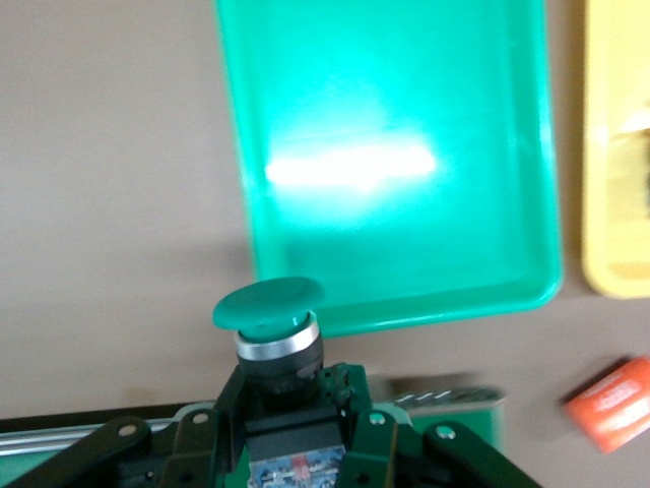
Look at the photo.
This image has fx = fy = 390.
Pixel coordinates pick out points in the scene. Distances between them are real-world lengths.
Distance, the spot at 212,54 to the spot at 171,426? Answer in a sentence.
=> The Euclidean distance from the spot at 212,54 to the spot at 171,426 measures 30.1 centimetres.
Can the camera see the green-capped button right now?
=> Yes
